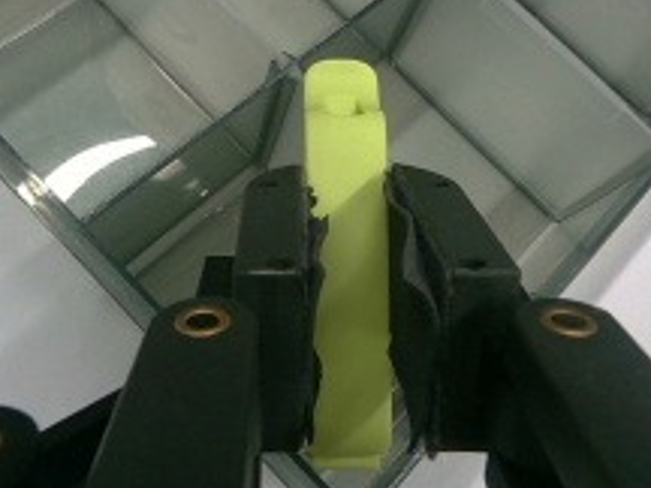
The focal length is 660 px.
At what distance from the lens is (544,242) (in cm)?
17.1

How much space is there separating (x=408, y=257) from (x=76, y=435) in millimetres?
48

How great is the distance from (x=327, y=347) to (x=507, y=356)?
31 millimetres

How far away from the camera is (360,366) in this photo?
9.7cm

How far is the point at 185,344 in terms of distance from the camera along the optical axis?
0.068 metres

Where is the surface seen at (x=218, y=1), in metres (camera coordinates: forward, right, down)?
(0.124, -0.021, -0.046)

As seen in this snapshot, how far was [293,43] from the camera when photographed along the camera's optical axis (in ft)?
0.569

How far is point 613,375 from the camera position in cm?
6.5

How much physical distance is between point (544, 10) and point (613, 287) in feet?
0.270

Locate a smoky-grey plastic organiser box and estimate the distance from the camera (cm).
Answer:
[598, 85], 13.7 cm

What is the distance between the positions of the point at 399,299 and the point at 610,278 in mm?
101

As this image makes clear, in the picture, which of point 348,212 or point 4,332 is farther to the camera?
point 4,332

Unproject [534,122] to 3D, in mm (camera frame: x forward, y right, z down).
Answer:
(155, 49, -29)

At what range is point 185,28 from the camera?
140 millimetres

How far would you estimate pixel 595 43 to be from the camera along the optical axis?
188 mm

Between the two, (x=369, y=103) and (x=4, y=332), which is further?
(x=4, y=332)

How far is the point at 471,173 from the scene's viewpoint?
172 mm

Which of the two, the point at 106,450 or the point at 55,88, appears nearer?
the point at 106,450
